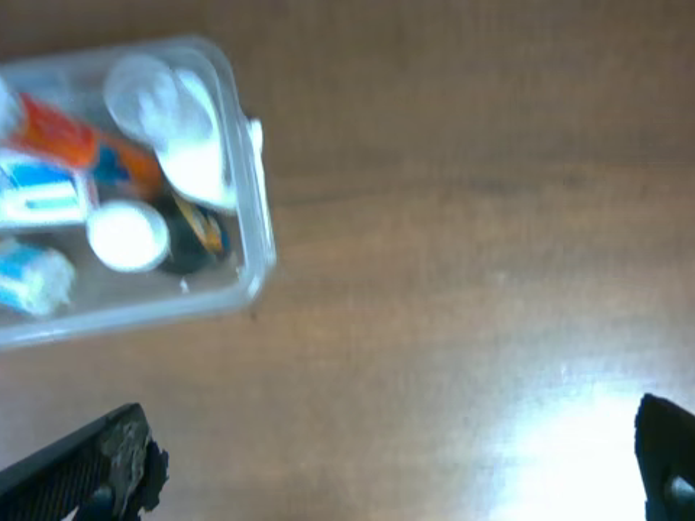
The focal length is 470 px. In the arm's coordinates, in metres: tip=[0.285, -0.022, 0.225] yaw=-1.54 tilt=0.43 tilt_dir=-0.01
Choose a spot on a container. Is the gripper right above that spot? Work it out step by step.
Container: pixel (119, 298)
Where the gripper would land: (368, 310)
Gap right in the image ≈ -0.176 m
Gap up in the image ≈ 0.006 m
Image right, in the arm's axes = (cos(yaw), sin(yaw)) = (cos(-1.54), sin(-1.54)) = (0.031, -1.000)
Image up, in the arm's axes = (-sin(yaw), cos(yaw)) = (1.000, 0.031)
Move = gap right * image right + gap up * image up = -0.176 * (0.031, -1.000) + 0.006 * (1.000, 0.031) = (0.001, 0.176) m
New position = tip + move = (0.285, -0.022) + (0.001, 0.176) = (0.286, 0.154) m
Length of the move = sqrt(0.001^2 + 0.176^2) = 0.176 m
Lined up (within 0.02 m)? 0.176 >= 0.02, so no
